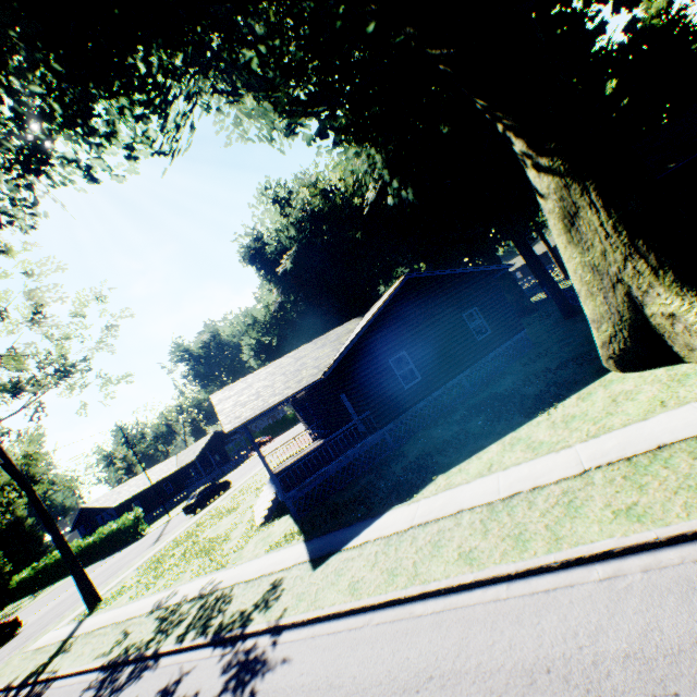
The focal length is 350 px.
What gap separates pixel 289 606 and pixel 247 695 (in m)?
1.88

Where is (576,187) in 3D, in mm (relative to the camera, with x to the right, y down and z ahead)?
(6056, -4264, 9250)

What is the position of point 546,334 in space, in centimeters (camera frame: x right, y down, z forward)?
(1153, -79, 2033)

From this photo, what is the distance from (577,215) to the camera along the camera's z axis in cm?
957

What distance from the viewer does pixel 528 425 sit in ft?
33.9

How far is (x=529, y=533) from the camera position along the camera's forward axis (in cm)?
604

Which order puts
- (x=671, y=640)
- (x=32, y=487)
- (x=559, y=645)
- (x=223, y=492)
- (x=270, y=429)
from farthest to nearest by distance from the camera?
(x=270, y=429)
(x=223, y=492)
(x=32, y=487)
(x=559, y=645)
(x=671, y=640)

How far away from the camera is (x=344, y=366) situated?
1584 centimetres

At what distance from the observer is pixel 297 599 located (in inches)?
323

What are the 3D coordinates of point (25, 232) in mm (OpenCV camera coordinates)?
(-17359, -6235, 18734)

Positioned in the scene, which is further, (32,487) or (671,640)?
(32,487)

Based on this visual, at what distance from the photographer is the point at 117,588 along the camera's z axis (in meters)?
20.7

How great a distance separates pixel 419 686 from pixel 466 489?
14.9ft

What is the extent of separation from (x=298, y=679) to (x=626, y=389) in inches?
387

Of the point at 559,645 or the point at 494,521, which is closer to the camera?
the point at 559,645

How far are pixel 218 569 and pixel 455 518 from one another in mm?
10852

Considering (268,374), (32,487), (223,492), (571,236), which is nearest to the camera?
(571,236)

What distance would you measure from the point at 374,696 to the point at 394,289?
14.3 metres

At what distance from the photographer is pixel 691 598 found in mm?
3896

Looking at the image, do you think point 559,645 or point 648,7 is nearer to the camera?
point 559,645

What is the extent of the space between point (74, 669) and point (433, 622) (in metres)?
14.3

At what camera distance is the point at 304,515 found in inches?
552

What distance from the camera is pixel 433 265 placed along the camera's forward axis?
37562 millimetres
